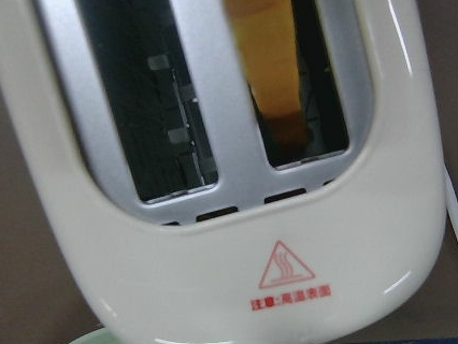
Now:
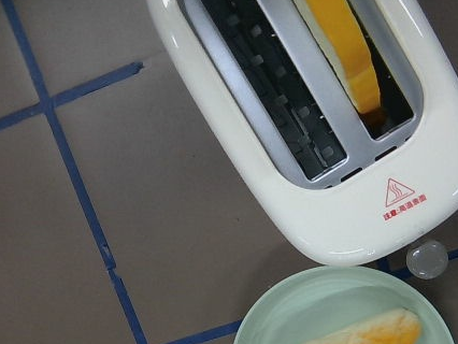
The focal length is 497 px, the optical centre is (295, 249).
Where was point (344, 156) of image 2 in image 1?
[215, 179]
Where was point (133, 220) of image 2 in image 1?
out of view
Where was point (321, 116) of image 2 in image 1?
[194, 101]
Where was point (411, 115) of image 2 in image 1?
[345, 145]
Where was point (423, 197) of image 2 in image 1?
[325, 289]
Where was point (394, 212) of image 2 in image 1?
[270, 301]
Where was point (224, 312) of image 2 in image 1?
[24, 342]
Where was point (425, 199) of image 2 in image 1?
[328, 294]
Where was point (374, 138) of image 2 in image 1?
[274, 164]
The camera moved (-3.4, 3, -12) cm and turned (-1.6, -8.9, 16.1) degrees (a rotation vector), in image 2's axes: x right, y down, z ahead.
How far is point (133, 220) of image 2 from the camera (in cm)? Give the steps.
Same point in image 1: out of view, so can't triangulate
Depth ≈ 45.5 cm
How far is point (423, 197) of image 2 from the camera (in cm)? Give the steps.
Same point in image 1: (325, 289)
Lens distortion: small
Without the rotation = (325, 289) rotated by (1.6, 8.9, -16.1) degrees = (411, 255)
Shift in y = 255 - 197 = 58 px
Pixels from centre = 255 - 249 = 6 px
Depth = (focal length × move down - pixels from centre × move ahead) / shift = (497 × 3 - 6 × (-12)) / 58 = (1491 - (-72)) / 58 = 1563 / 58 = 26.9 cm
